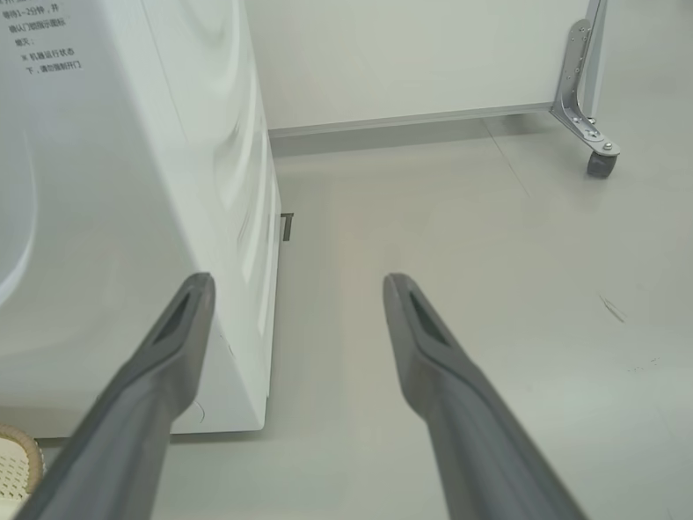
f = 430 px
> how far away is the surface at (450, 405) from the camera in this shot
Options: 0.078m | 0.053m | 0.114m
0.078m
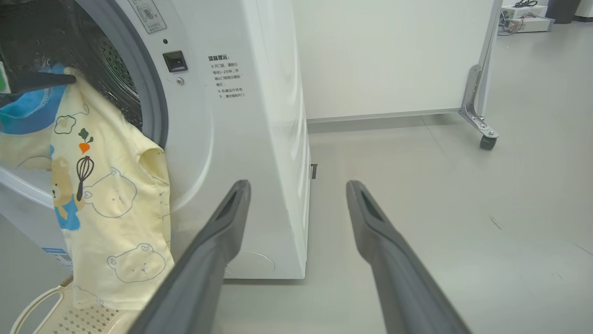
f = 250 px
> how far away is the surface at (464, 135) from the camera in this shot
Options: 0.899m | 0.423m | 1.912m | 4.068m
0.899m
